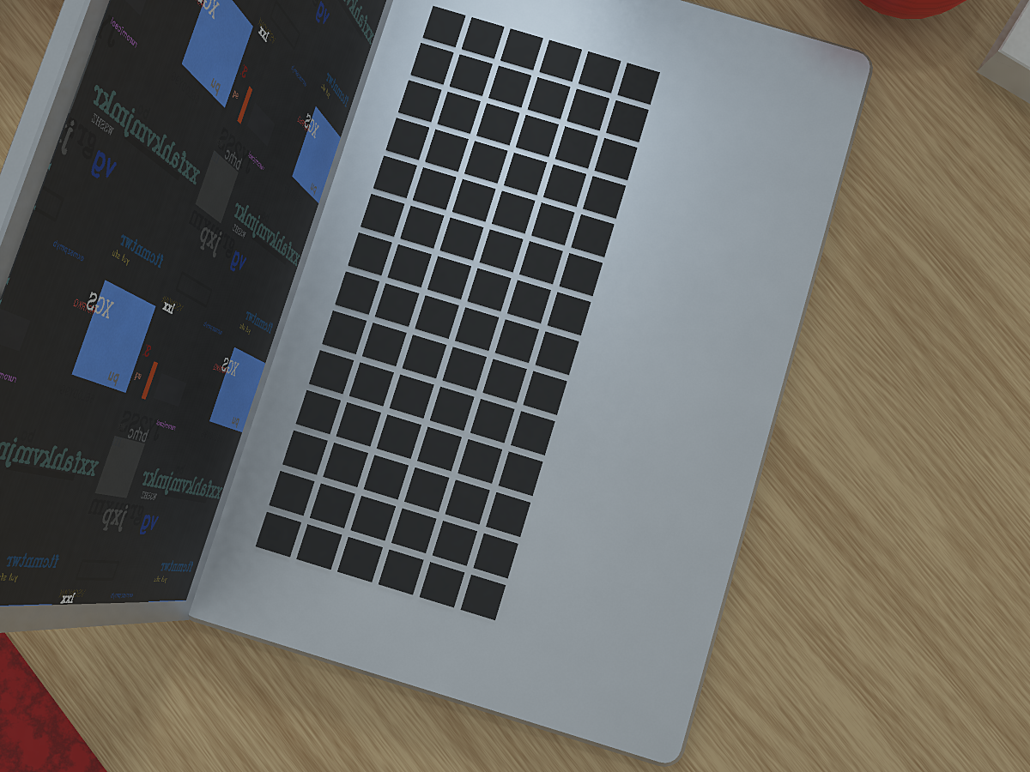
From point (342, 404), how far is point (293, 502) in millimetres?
48

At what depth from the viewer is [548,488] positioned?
51.9 cm

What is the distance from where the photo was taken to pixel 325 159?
20.46 inches

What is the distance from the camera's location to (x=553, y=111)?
54.0 cm

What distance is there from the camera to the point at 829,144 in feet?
1.771

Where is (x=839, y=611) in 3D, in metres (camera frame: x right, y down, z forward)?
(0.147, 0.102, 0.526)

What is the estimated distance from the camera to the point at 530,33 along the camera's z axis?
21.47 inches

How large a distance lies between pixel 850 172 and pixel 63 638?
0.421m

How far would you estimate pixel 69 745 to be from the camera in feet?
4.039

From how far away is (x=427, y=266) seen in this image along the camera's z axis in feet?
1.742

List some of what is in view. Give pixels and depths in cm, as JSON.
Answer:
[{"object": "laptop", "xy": [413, 333], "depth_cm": 52.7}]

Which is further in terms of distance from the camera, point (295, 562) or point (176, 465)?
point (295, 562)

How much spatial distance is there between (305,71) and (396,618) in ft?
0.775

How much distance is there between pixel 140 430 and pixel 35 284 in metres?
0.095

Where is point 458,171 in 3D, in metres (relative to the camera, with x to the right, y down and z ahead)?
(-0.026, -0.099, 0.537)

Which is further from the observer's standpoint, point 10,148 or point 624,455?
point 624,455

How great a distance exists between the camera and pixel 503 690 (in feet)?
1.668

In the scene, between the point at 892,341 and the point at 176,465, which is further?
the point at 892,341
